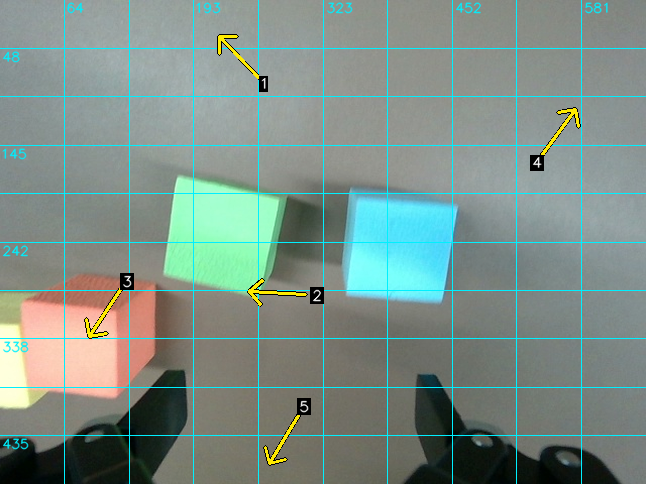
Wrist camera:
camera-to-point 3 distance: 247 mm
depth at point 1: 260 mm
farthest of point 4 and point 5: point 5
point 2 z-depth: 239 mm
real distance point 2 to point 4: 255 mm
